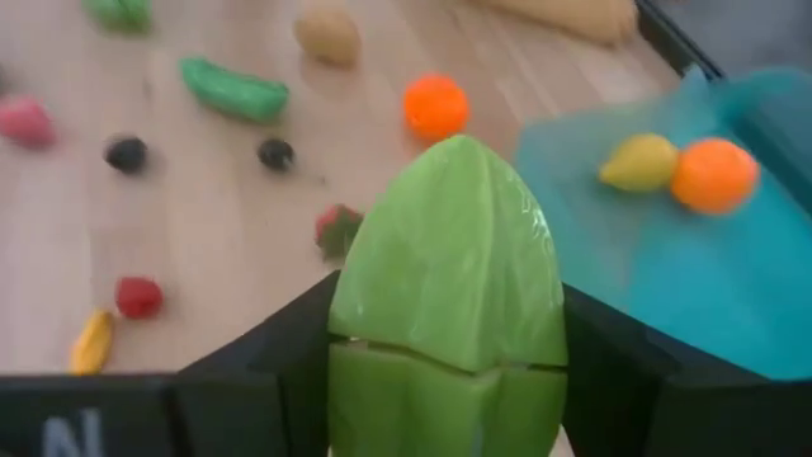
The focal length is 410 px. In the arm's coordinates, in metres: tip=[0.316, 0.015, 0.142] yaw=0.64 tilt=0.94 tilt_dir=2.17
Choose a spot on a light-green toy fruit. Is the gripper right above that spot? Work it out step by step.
Light-green toy fruit: at (447, 272)
Spot straight below the gripper: (444, 294)
Gap right in the image ≈ -0.004 m
Gap up in the image ≈ -0.009 m, after correcting for the viewing angle (in raw pixels, the point is above the landing spot)
Image right, in the arm's axes = (cos(yaw), sin(yaw)) = (cos(0.64), sin(0.64)) = (0.802, 0.597)
Image up, in the arm's axes = (-sin(yaw), cos(yaw)) = (-0.597, 0.802)
Move = gap right × image right + gap up × image up = -0.004 × (0.802, 0.597) + (-0.009) × (-0.597, 0.802) = (0.002, -0.010) m
Goal = tip + move = (0.316, 0.015) + (0.002, -0.010) = (0.318, 0.005) m
Length of the move = √(0.002² + (-0.010)²) = 0.010 m
Lined up (within 0.02 m)? 0.010 < 0.02, so yes
